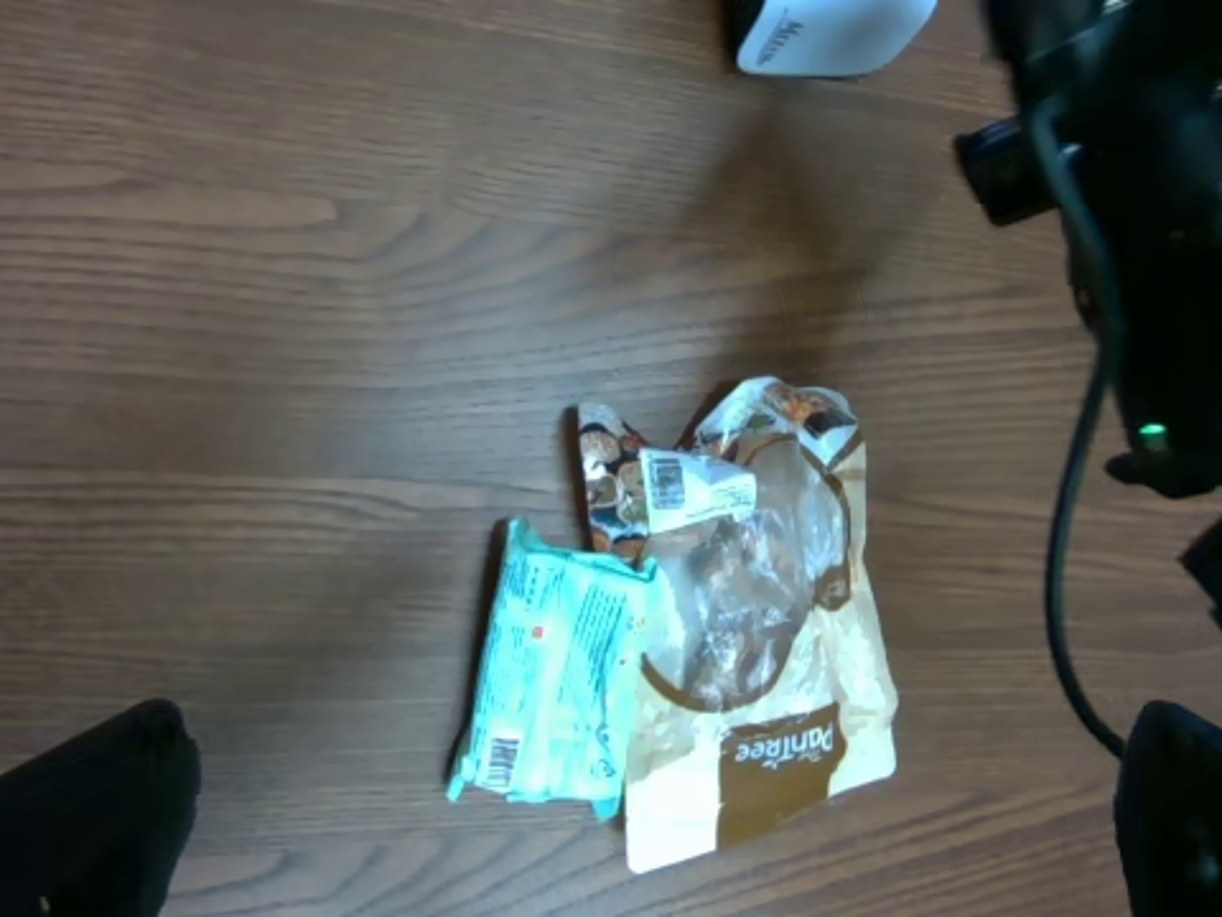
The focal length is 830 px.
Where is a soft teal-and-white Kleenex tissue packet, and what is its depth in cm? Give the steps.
Location: (553, 704)
Edges: (533, 801), (590, 553)
Size in the image = √((590 − 533)² + (801 − 553)²) = 254 px
Actual size ≈ 11.3 cm
Depth = focal length × actual size ÷ size in the image = 830 × 11.3 ÷ 254 = 36.9 cm
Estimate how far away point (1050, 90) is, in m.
0.226
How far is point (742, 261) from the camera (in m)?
0.416
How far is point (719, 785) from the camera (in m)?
0.379
